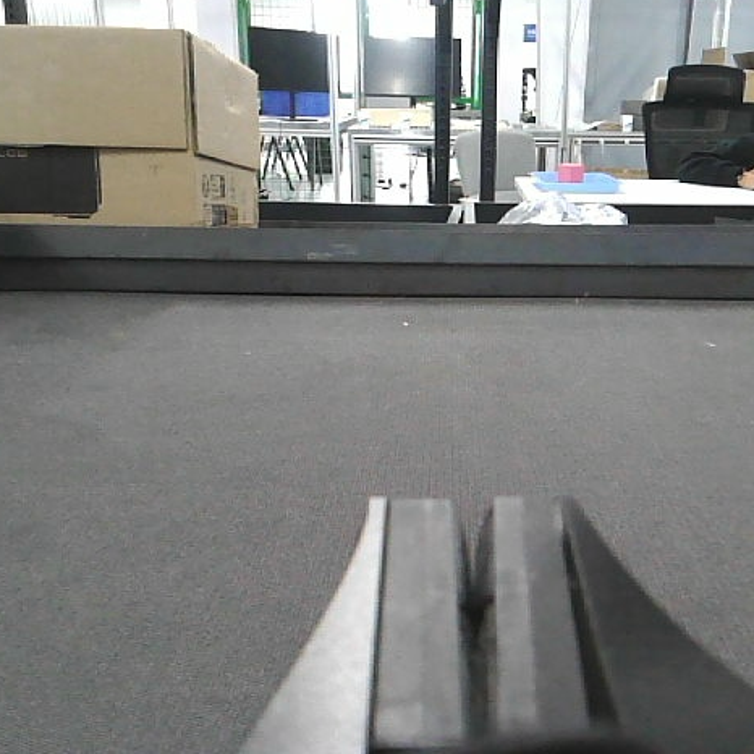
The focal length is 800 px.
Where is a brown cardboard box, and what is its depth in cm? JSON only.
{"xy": [164, 107], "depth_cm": 87.6}
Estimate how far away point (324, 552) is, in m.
0.413
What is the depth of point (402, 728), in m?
0.075
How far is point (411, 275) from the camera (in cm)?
90.3
